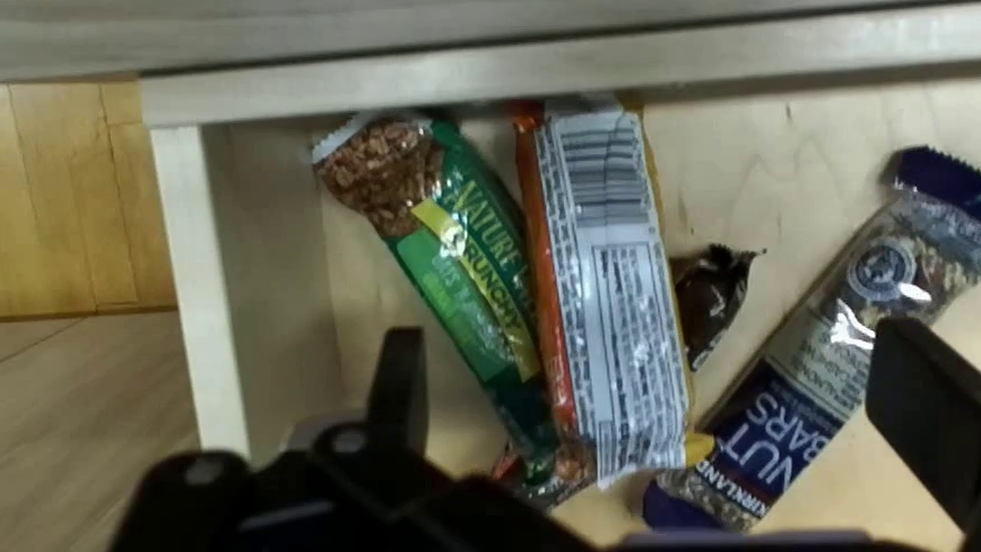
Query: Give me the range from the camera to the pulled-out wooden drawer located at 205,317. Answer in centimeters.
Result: 21.4 centimeters.
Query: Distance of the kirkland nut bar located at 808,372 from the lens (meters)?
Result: 0.282 meters.
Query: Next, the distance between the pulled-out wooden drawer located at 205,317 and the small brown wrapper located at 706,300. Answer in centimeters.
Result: 15.7 centimeters.
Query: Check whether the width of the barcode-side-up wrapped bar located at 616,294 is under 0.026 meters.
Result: No.
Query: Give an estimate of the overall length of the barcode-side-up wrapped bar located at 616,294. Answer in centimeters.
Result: 10.7 centimeters.
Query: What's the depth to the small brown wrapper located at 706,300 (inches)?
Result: 10.8 inches.
